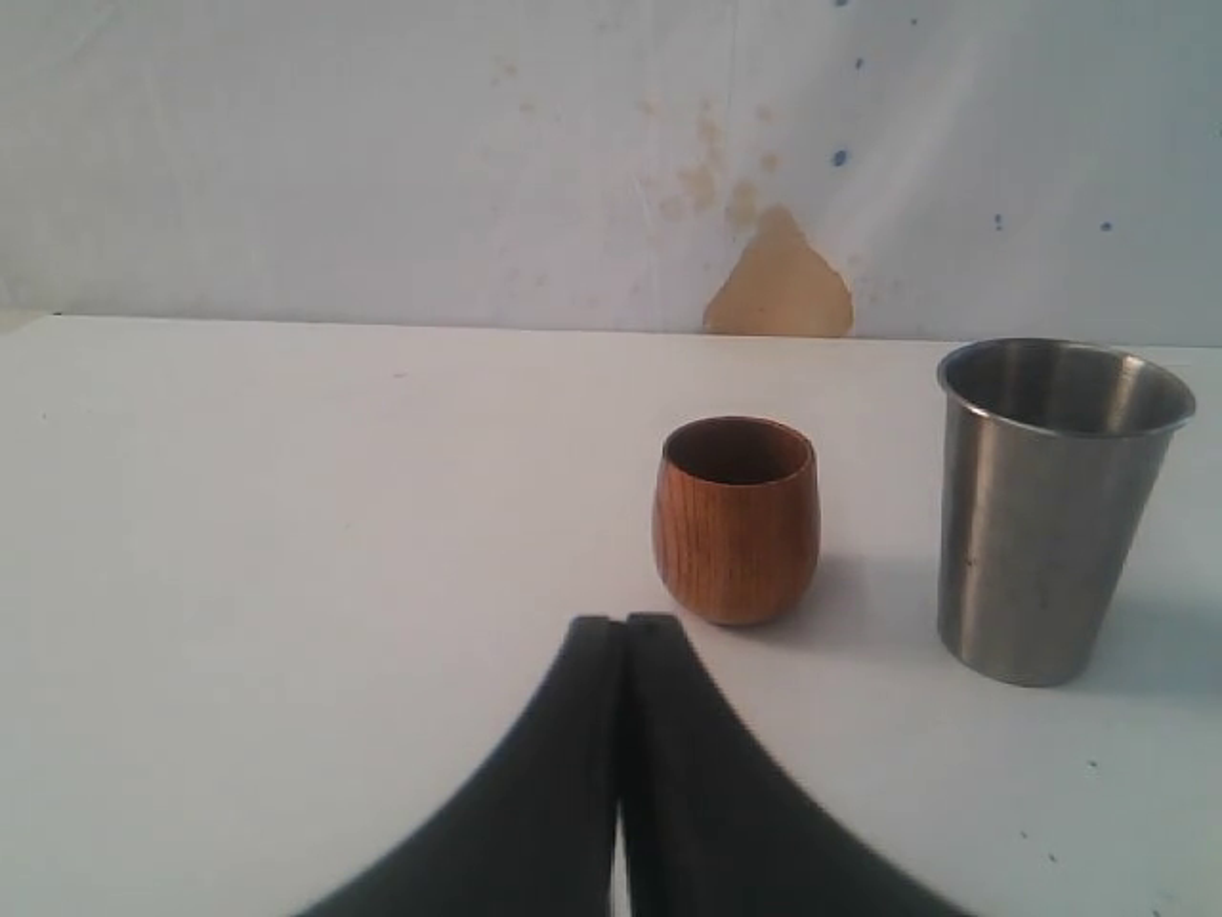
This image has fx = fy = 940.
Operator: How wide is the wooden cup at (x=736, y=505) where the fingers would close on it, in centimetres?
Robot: 7.2 cm.
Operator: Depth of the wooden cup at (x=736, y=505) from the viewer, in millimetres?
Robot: 393 mm.
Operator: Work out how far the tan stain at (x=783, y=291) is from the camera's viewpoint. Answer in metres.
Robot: 0.685 m.
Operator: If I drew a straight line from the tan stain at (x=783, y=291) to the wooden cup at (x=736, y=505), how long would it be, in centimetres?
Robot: 32.8 cm.
